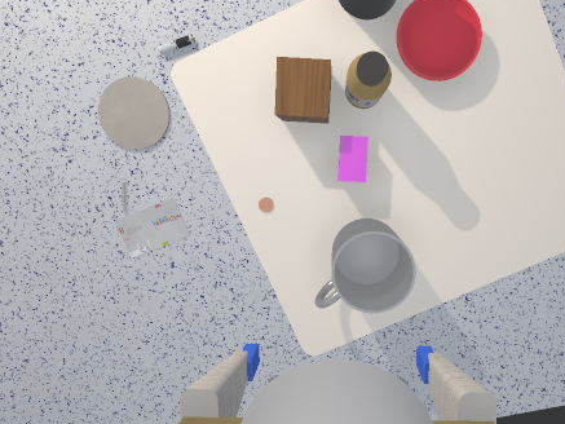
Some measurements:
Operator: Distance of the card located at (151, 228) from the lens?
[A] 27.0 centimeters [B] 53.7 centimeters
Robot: [B] 53.7 centimeters
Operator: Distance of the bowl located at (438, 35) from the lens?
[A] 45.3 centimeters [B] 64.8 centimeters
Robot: [A] 45.3 centimeters
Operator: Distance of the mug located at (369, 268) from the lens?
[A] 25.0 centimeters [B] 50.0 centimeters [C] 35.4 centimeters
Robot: [B] 50.0 centimeters
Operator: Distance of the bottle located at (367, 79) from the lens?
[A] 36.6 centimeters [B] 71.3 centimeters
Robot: [A] 36.6 centimeters
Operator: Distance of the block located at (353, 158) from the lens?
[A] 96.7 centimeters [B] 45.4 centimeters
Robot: [B] 45.4 centimeters
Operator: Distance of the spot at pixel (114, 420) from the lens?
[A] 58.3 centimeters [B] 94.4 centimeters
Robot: [A] 58.3 centimeters
